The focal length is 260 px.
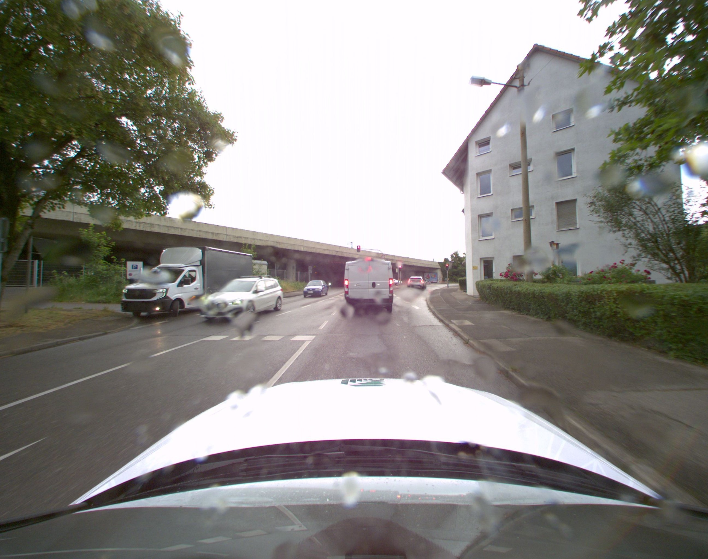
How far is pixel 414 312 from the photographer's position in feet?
37.3

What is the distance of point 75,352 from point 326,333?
5.50 metres

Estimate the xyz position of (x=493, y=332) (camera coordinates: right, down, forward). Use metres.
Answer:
(3.20, 1.28, 6.31)

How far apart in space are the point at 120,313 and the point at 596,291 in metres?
16.1

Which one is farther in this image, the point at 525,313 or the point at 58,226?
the point at 58,226

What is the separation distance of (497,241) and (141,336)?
682 inches

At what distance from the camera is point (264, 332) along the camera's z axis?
725 cm

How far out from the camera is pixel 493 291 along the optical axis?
1125cm

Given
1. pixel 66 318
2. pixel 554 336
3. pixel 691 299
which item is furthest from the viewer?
pixel 66 318

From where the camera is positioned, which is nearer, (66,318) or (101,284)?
(66,318)

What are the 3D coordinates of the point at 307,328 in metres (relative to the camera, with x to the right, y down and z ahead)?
(-1.53, 1.49, 7.93)

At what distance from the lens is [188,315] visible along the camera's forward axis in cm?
1153

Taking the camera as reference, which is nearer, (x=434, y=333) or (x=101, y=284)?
(x=434, y=333)

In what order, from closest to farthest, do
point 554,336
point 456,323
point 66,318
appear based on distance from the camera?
point 554,336 < point 456,323 < point 66,318

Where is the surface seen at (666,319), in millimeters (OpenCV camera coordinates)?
(4860, 649, 4190)

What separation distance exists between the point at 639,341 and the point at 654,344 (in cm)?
29

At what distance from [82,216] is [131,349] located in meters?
26.4

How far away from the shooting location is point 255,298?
1064 centimetres

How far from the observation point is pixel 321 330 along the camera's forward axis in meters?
7.35

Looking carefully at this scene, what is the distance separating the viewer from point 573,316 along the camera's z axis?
20.9 ft

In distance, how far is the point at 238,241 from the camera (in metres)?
34.1

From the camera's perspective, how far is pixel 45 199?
28.2 feet

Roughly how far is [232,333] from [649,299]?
885 cm
